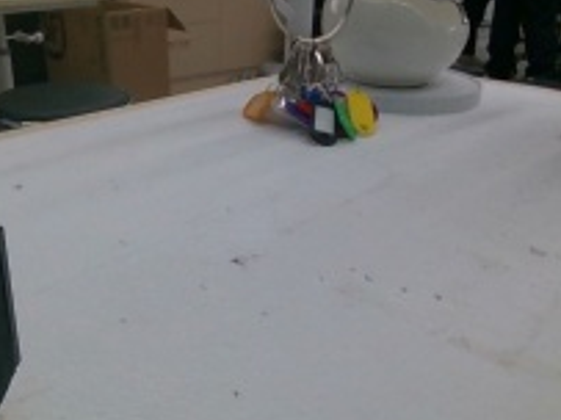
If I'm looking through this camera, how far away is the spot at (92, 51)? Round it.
2.06 m.
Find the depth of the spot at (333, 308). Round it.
0.24 m.
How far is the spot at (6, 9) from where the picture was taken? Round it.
1.40 m.
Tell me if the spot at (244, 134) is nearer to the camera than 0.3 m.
No.
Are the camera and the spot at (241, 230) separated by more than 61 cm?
No.
